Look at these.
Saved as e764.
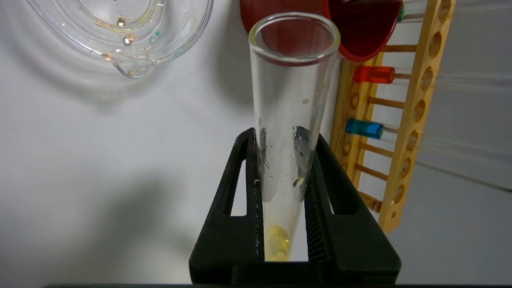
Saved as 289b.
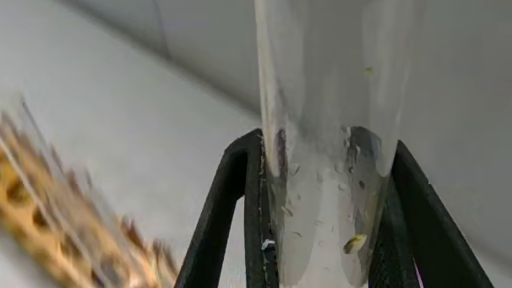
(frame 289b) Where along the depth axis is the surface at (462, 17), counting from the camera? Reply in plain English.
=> Its depth is about 11.7 inches.
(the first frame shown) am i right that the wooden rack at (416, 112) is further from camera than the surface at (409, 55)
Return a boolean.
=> false
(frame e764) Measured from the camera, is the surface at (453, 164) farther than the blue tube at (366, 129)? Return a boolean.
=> true
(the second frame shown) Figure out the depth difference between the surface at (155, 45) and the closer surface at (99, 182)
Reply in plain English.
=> Around 4.4 inches deeper.
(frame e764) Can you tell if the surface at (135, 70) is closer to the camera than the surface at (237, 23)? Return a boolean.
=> true
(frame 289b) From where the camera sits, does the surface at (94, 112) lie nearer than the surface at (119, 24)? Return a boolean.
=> true
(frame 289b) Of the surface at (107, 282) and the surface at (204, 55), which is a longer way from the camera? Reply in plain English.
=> The more distant is the surface at (204, 55).
